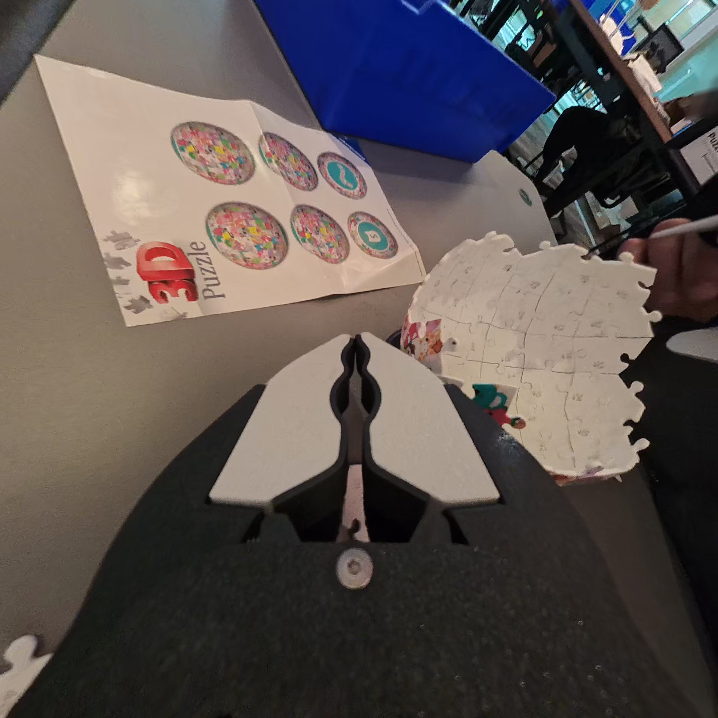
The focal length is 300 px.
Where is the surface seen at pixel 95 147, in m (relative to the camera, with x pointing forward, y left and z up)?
(0.146, 0.128, 0.103)

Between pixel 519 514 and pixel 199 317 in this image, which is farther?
pixel 199 317

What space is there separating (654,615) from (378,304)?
13.94 inches

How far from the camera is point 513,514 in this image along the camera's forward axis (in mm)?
60

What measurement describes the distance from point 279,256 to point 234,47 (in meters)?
0.19

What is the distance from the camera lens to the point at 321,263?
0.642 feet

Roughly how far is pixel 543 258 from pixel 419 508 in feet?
0.52

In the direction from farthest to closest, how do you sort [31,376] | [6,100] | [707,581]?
[707,581] → [6,100] → [31,376]

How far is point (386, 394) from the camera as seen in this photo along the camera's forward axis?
91 millimetres

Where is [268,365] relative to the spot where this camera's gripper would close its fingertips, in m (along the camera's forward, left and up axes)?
(0.010, 0.045, -0.013)

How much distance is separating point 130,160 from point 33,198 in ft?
0.16

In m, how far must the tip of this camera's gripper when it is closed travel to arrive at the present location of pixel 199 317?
0.07

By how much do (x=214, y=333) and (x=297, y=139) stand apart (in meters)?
0.18

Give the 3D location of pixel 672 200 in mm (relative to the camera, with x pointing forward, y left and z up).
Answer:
(2156, -2247, 1133)

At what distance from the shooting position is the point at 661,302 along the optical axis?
0.756 ft

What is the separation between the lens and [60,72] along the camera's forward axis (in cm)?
14.9

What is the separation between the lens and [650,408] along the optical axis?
0.35 metres

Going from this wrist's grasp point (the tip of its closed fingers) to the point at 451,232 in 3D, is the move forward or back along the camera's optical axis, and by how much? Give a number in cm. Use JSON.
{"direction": "forward", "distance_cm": 16.8}

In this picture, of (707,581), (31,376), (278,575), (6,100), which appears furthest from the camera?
(707,581)

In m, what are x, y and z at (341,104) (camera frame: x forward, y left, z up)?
(0.235, 0.014, 0.198)

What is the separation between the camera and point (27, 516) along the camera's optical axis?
0.09m

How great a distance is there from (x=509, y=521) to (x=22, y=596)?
136 mm

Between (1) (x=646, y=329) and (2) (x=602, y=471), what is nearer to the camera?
(2) (x=602, y=471)

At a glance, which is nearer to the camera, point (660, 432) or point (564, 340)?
point (564, 340)

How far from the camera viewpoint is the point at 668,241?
21.5 cm

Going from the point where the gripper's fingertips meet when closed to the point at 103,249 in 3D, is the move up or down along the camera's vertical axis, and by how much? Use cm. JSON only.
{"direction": "up", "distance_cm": 3.8}

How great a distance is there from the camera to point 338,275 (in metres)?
0.20
